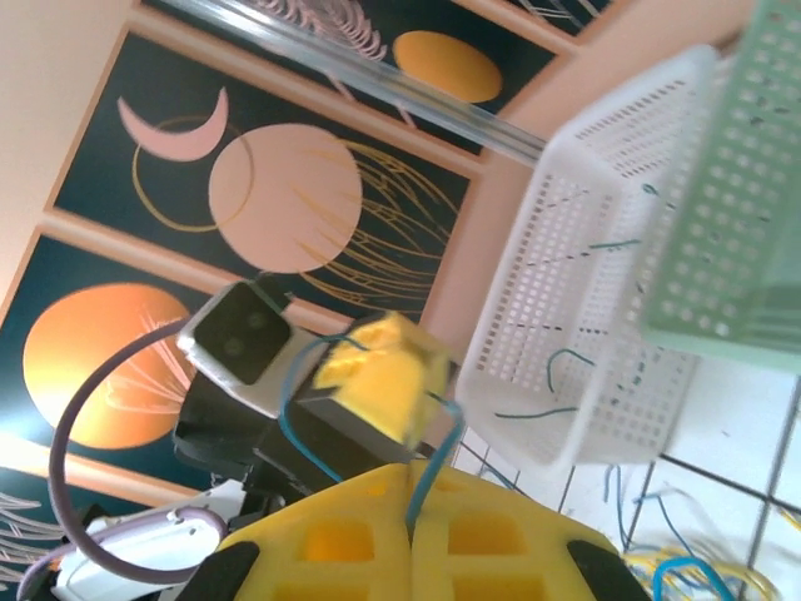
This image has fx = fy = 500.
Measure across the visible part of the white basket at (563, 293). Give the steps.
Real size ≈ 33.8 cm
Edges: (541, 473), (689, 50)
Apparent size = √((689 − 541)² + (473 − 50)²) = 448 px
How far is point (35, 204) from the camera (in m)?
0.751
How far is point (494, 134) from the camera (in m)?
0.876
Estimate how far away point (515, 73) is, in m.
0.721
